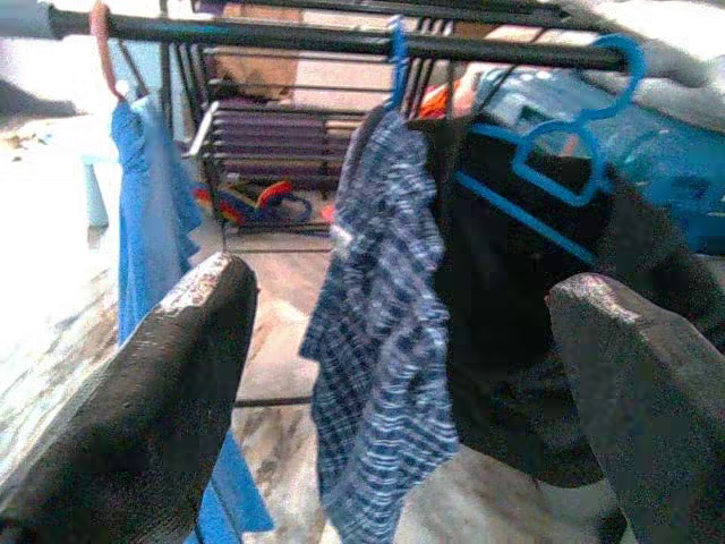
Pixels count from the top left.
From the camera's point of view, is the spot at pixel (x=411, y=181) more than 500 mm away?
no
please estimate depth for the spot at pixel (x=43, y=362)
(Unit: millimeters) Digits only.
1086
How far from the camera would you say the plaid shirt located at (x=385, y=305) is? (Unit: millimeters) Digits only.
356
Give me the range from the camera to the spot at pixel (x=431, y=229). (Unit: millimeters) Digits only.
339
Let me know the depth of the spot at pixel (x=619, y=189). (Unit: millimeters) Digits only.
375
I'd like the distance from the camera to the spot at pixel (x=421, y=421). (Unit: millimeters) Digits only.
352
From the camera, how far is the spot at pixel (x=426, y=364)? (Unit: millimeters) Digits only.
332
